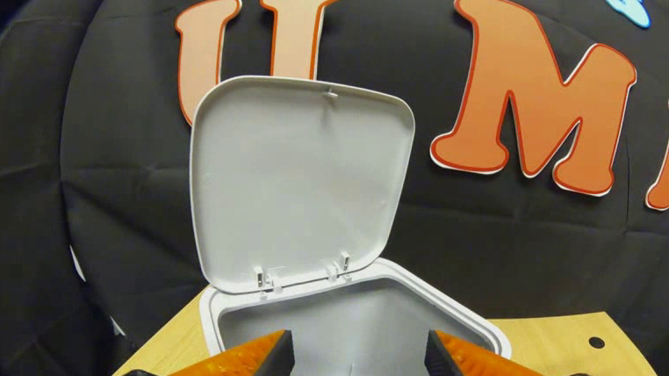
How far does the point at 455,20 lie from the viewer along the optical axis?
315 millimetres

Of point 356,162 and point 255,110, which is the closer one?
point 255,110

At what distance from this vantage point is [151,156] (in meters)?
0.50

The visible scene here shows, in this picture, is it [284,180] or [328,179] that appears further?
[328,179]

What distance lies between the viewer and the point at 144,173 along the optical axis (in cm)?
51.2

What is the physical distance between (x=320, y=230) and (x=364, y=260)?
8.1cm

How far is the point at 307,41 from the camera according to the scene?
363 millimetres

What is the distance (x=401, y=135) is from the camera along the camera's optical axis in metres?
0.28

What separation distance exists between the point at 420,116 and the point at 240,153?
275mm

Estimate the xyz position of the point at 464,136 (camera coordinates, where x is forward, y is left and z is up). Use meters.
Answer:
(0.374, -0.188, 0.088)

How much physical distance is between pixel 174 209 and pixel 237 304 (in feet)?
1.35

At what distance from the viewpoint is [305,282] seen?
0.28 meters

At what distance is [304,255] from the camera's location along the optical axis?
0.901 feet

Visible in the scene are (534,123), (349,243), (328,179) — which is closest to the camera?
(328,179)

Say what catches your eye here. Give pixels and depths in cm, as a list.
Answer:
- bin [360, 324]: 35.0 cm

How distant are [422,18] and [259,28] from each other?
0.26 m

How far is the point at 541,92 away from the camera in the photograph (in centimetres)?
31.3

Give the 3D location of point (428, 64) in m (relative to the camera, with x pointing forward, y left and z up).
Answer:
(0.351, -0.130, 0.203)
